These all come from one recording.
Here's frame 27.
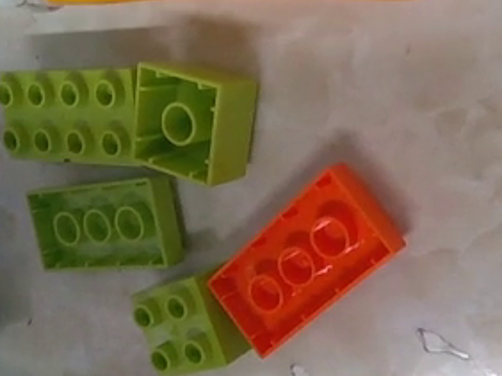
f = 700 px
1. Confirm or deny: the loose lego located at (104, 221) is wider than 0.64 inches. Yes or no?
Yes.
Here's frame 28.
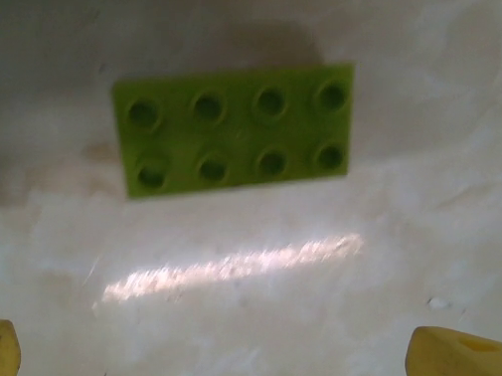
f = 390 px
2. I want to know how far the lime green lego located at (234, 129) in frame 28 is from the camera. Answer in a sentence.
Measured from the camera, the lime green lego located at (234, 129) in frame 28 is 4.0 inches away.
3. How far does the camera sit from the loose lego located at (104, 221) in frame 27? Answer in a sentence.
The z-distance from the camera to the loose lego located at (104, 221) in frame 27 is 10.1 inches.
